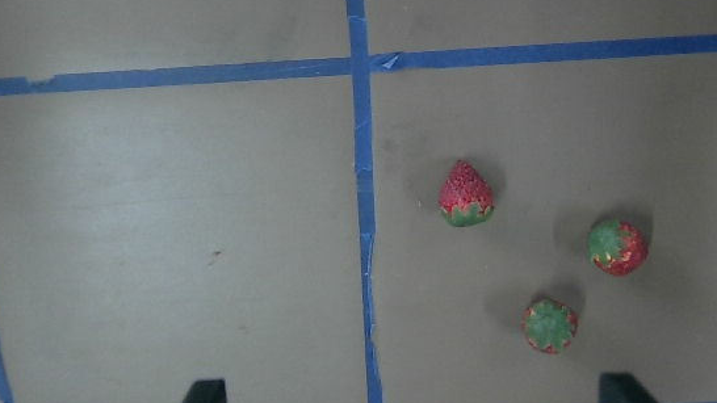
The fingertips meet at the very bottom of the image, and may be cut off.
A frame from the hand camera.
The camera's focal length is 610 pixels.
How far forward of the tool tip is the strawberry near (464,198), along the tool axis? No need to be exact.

About 18 cm, forward only.

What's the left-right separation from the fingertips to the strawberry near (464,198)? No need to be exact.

It comes to 4 cm to the right.

